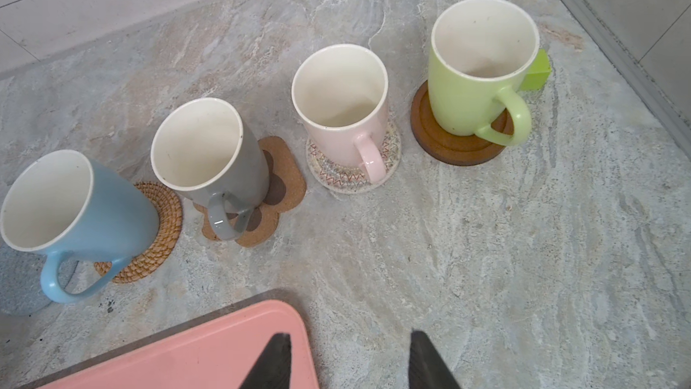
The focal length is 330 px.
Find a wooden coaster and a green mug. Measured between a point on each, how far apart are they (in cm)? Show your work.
Wooden coaster: pixel (455, 150), depth ≈ 34.5 cm
Green mug: pixel (485, 34), depth ≈ 30.7 cm
Gap across the image ≈ 10.0 cm
Depth gap = 34.5 − 30.7 = 3.8 cm
Distance = √(gap across the image² + depth gap²) = √(10.0² + 3.8²) = 10.7 cm
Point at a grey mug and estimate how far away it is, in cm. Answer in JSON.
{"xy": [222, 187], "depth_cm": 27.0}
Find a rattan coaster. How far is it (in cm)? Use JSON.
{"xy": [166, 241], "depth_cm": 36.3}
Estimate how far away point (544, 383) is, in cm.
26.7
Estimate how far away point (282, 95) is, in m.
0.422
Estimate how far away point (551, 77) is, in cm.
37.2
